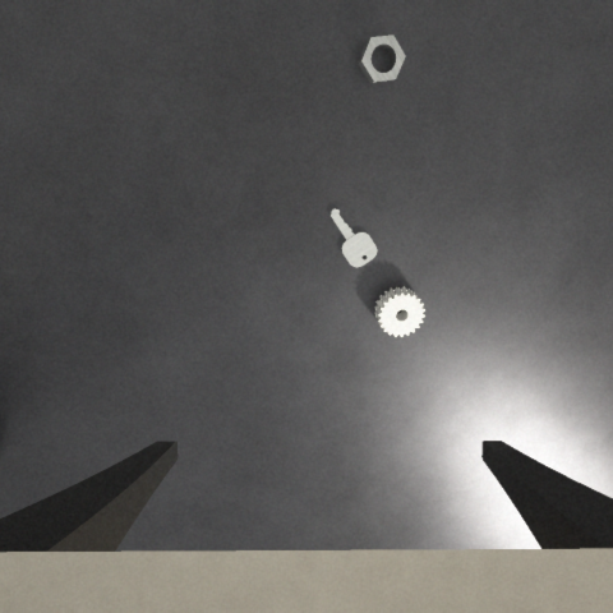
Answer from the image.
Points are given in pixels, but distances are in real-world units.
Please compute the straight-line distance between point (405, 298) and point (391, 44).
About 0.179 metres
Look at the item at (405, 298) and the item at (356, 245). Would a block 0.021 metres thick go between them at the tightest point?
Yes
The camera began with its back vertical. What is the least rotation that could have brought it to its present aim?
About 66 deg
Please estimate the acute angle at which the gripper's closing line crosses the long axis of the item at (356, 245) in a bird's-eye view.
About 57 deg
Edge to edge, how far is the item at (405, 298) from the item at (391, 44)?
About 0.154 metres
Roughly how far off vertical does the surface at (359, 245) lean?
About 90 deg
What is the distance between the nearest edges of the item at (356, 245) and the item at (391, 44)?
About 0.089 metres
